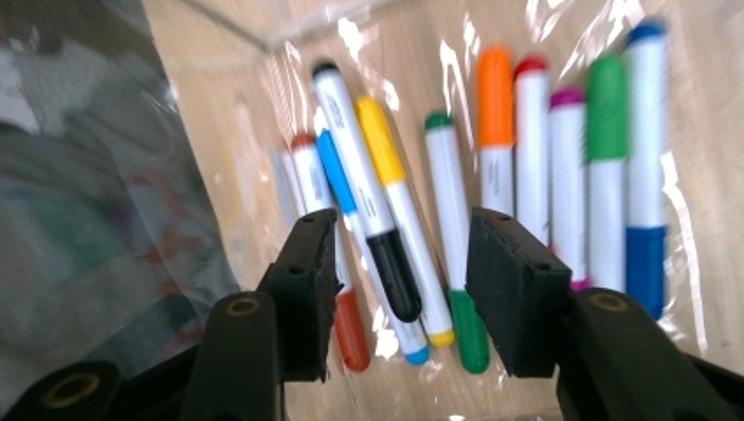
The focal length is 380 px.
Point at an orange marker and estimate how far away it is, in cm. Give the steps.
Pixel: (493, 65)
Edge pixels: (479, 131), (513, 131)
Size in pixels = 513 - 479 = 34 px
Physical size ~ 1.5 cm
Distance from the camera = focal length * physical size / size in pixels = 380 * 1.5 / 34 = 16.8 cm
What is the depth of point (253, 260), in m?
0.230
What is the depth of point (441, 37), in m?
0.192
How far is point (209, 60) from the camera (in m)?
0.222
